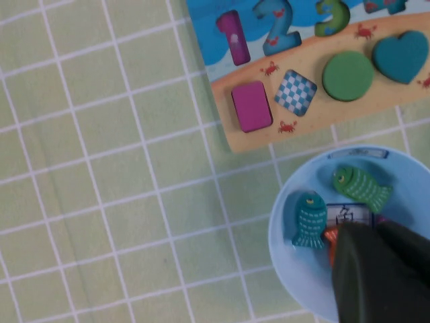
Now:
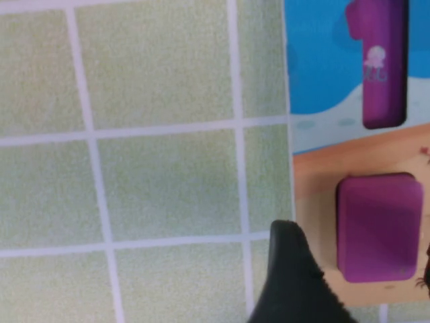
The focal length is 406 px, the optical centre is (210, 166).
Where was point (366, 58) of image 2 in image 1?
[230, 39]
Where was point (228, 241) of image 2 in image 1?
[194, 130]
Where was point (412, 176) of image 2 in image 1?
[260, 81]
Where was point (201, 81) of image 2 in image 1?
[169, 62]
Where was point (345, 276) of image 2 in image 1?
[242, 129]
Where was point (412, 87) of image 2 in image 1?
[248, 45]
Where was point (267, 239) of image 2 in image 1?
[211, 126]
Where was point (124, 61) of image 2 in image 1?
[138, 60]
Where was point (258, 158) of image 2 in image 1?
[199, 90]
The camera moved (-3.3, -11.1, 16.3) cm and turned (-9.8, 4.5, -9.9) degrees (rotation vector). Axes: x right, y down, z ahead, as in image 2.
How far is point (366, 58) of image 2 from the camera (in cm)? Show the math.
Same point in image 1: (230, 39)
Lens distortion: small
Without the rotation = (230, 39) rotated by (9.8, -4.5, 9.9) degrees = (228, -38)
Disparity in x = 228 - 366 = -138 px
Pixels from centre = 228 - 210 = 18 px
Depth = (focal length * move right - pixels from centre * move ahead) / disparity = (406 * (-3.3) - 18 * 16.3) / (-138) = (-1339.8 - 293.4) / (-138) = -1633.2 / (-138) = 11.8 cm
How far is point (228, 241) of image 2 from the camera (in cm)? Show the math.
Same point in image 1: (194, 130)
Lens distortion: small
Without the rotation = (194, 130) rotated by (9.8, -4.5, 9.9) degrees = (174, 53)
Disparity in y = 53 - 241 = -188 px
Pixels from centre = 53 - 166 = -113 px
Depth = (focal length * move down - pixels from centre * move ahead) / disparity = (406 * (-11.1) - (-113) * 16.3) / (-188) = (-4506.6 - (-1841.9)) / (-188) = -2664.7 / (-188) = 14.2 cm
